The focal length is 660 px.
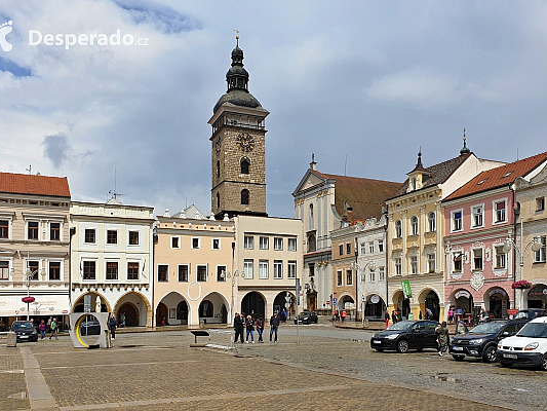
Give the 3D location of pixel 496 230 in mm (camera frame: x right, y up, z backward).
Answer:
(16374, -1849, -48615)

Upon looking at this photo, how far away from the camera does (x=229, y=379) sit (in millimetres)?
17850

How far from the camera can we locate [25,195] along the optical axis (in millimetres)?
55624

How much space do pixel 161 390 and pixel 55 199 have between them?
44.6 metres

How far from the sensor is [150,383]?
55.9 feet

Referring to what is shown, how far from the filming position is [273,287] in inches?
2722

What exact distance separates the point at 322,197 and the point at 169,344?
150 ft

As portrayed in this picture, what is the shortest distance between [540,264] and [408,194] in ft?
54.3

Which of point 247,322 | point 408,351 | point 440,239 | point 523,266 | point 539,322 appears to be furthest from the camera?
point 440,239

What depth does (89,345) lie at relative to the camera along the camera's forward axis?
3262cm

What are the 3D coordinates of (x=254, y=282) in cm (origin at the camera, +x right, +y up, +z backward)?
(-199, -784, -6817)

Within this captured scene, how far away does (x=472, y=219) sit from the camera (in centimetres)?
5147

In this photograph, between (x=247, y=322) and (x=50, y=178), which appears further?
(x=50, y=178)

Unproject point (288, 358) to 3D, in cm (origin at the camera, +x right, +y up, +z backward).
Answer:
(59, -581, -2534)

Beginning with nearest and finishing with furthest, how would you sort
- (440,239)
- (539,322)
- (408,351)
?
(539,322), (408,351), (440,239)

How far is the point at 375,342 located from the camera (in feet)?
92.6

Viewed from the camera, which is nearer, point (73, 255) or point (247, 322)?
point (247, 322)

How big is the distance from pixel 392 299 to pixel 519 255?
17.5 metres

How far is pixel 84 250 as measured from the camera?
5878 cm

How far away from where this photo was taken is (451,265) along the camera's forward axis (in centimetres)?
5383

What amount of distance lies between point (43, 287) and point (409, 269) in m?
31.6

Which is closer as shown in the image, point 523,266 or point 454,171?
point 523,266

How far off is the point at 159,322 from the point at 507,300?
1278 inches
